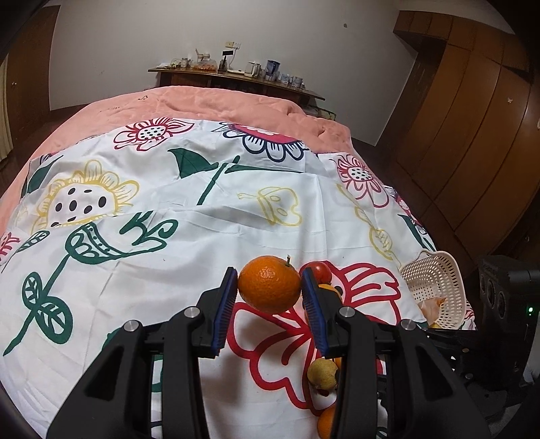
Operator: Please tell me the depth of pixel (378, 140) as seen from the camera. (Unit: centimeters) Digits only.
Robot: 300.3
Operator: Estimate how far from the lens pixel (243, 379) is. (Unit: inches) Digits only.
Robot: 4.5
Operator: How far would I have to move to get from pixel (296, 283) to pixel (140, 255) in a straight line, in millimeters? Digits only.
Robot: 126
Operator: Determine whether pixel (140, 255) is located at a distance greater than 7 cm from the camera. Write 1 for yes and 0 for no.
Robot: 1
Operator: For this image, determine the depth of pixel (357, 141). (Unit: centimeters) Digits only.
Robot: 303.1
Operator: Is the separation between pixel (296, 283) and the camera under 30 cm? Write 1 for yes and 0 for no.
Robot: 1
